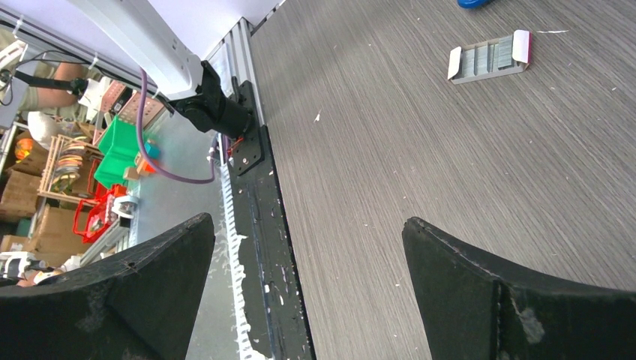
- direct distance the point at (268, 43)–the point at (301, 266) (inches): 17.9
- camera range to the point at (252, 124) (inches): 23.0
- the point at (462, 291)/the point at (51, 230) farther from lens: point at (51, 230)
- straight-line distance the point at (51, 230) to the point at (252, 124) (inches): 127.9
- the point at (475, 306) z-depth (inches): 3.3
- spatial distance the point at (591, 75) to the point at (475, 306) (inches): 12.1
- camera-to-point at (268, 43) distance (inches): 25.6
